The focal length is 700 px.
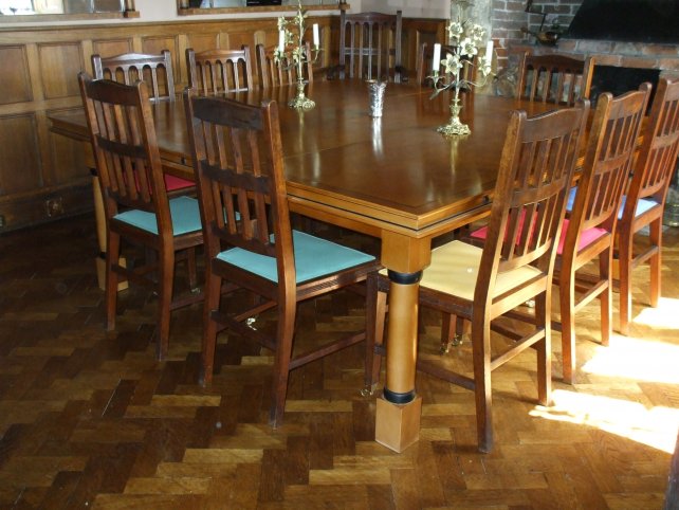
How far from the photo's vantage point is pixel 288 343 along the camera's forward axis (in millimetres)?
2174

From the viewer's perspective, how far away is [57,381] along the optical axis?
2475 mm

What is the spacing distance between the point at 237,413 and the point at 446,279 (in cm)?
81

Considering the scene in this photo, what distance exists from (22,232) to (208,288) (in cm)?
203

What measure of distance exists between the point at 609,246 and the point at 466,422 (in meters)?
0.88

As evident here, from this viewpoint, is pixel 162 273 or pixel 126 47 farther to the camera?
pixel 126 47

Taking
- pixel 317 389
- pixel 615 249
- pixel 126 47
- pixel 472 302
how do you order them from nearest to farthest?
1. pixel 472 302
2. pixel 317 389
3. pixel 615 249
4. pixel 126 47

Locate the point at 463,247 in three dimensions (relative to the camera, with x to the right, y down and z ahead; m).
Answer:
(0.42, -0.03, 2.36)

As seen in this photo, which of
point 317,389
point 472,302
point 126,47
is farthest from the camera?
point 126,47

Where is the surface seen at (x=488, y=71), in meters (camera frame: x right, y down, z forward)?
(0.55, -0.67, 2.59)

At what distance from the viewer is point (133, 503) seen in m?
1.90

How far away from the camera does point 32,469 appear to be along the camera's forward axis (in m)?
2.03

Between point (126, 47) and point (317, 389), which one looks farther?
point (126, 47)

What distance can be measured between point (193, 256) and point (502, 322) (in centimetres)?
139

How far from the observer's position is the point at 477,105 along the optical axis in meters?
3.24

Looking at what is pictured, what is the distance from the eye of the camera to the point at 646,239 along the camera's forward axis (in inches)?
149

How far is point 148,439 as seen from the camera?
2162 millimetres

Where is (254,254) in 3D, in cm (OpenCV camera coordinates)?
(-28, 0, 229)

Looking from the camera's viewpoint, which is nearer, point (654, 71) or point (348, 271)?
point (348, 271)

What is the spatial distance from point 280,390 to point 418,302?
0.52m

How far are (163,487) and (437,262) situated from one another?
105 centimetres

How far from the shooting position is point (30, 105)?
12.6 ft

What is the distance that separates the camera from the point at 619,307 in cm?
294
